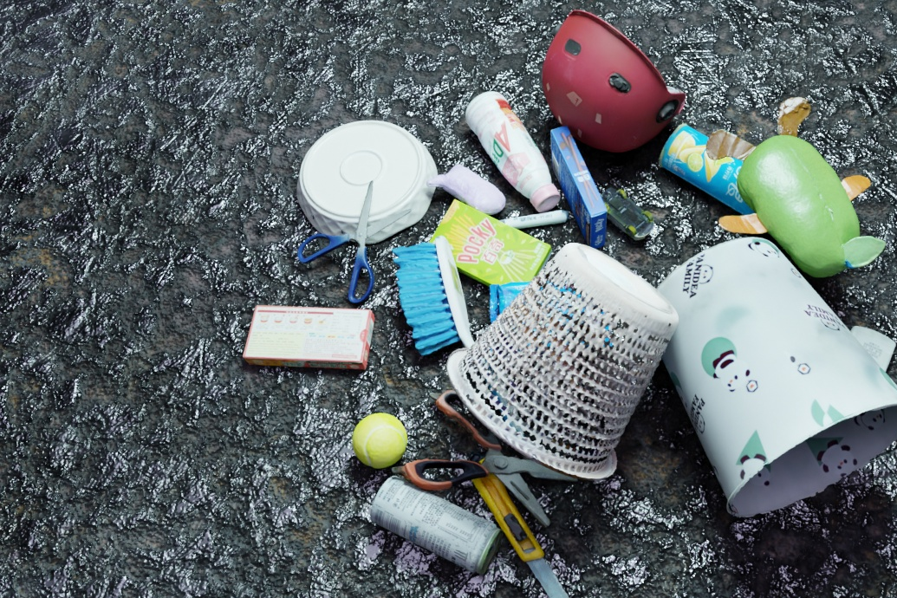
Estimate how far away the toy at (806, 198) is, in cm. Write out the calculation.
Edges: (785, 99), (861, 266)
Real span across the line of sight ≈ 23.3 cm
Span in pixels = √((861 - 785)² + (266 - 99)²) = 183 px
Focal length ≈ 800 px
Depth = focal length · real span / span in pixels = 800 · 23.3 / 183 = 101.9 cm
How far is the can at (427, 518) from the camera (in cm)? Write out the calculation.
Edges: (376, 495), (495, 553)
Real span across the line of sight ≈ 15.2 cm
Span in pixels = √((495 - 376)² + (553 - 495)²) = 132 px
Depth = focal length · real span / span in pixels = 800 · 15.2 / 132 = 92.1 cm
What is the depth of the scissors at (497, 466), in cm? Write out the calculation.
Edges: (444, 391), (572, 481)
Real span across the line of sight ≈ 18.7 cm
Span in pixels = √((572 - 444)² + (481 - 391)²) = 156 px
Depth = focal length · real span / span in pixels = 800 · 18.7 / 156 = 95.9 cm
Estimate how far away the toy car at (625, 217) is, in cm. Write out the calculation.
Edges: (602, 192), (650, 234)
Real span across the line of sight ≈ 8.9 cm
Span in pixels = √((650 - 602)² + (234 - 192)²) = 64 px
Depth = focal length · real span / span in pixels = 800 · 8.9 / 64 = 111.2 cm
